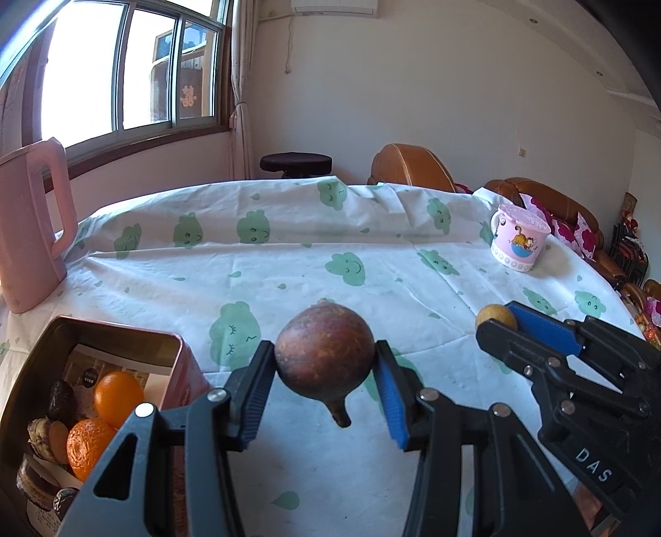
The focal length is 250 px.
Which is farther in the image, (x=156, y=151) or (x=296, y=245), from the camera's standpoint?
(x=156, y=151)

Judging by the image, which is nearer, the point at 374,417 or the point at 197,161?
the point at 374,417

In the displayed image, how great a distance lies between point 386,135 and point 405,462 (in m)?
2.464

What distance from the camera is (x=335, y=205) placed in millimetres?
342

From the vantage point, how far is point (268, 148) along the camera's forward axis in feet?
7.107

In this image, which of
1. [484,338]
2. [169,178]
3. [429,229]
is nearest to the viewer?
[484,338]

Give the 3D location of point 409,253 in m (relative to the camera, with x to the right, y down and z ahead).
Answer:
(0.115, -0.039, 0.322)

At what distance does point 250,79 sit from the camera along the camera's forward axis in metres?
1.712

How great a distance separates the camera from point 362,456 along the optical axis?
0.122m

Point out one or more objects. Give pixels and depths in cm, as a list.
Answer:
- reddish-brown fruit (325, 355): 9.5 cm
- cloth-covered table (289, 264): 28.0 cm
- open pink tin box (182, 364): 11.9 cm

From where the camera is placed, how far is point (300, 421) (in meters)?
0.140

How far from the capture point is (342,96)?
1844mm

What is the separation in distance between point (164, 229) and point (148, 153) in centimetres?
125.1

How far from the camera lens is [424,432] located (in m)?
0.063

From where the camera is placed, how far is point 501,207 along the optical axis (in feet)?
1.050

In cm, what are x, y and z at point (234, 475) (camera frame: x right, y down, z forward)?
(-5.0, 10.8, 10.5)

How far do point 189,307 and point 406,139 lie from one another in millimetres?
2429

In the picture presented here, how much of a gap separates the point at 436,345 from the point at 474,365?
3.8 cm
